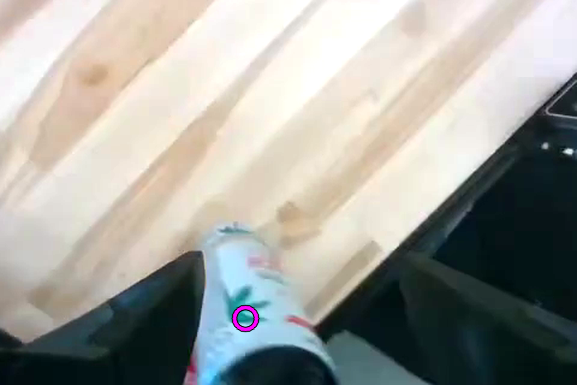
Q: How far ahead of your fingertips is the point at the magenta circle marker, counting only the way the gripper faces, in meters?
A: Roughly 0.040 m
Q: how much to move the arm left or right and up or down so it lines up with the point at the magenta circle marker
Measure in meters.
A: 0.019 m to the left, 0.046 m down
